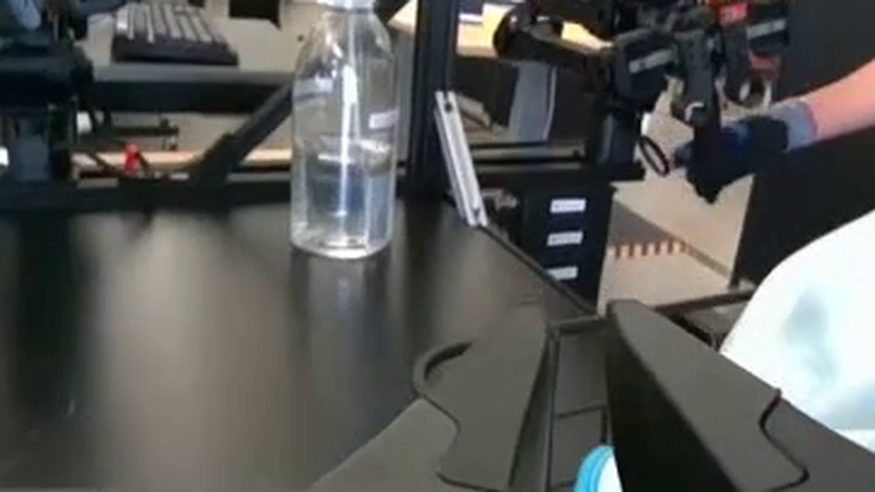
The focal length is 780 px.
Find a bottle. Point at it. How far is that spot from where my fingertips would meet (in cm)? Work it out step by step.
Where the fingertips would meet: at (580, 331), depth ≈ 11.0 cm
Bottle: at (343, 80), depth ≈ 60.1 cm
Forward = object depth - fingertip depth = 60.1 - 11.0 = 49.1 cm
Right of the fingertips ≈ -13.7 cm
Down from the fingertips ≈ -10.7 cm
Distance = √(forward² + right² + down²) = √(49.1² + (-13.7)² + (-10.7)²) = 52.1 cm
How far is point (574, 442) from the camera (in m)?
0.422
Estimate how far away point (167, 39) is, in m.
1.017
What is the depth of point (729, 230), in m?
3.637
